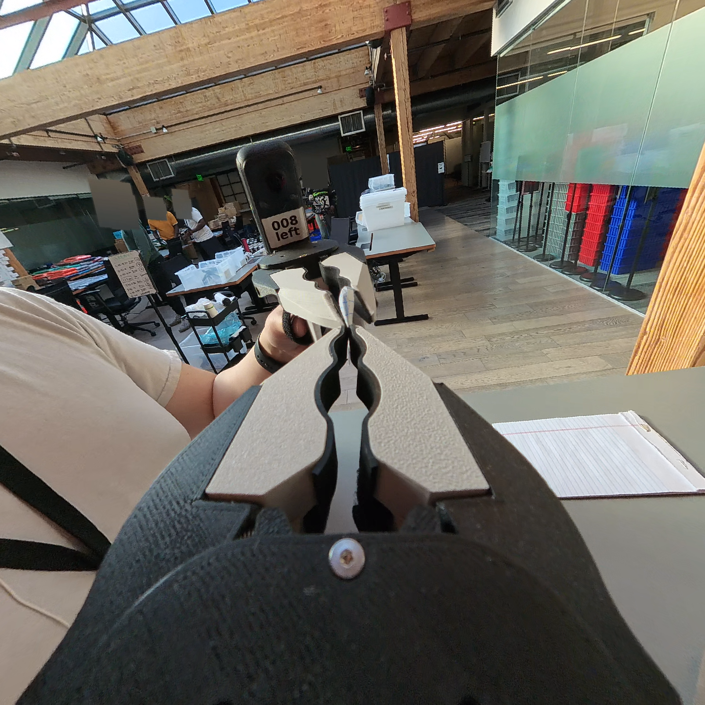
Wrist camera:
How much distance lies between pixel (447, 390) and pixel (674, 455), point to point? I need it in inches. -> The direct distance between pixel (447, 390) and pixel (674, 455) works out to 19.4 inches.
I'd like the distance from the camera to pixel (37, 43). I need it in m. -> The range from the camera to pixel (37, 43) is 4.484 meters.
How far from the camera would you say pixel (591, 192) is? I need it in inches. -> In this image, the depth of pixel (591, 192) is roughly 116.2 inches.
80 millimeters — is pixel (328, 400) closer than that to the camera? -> Nope
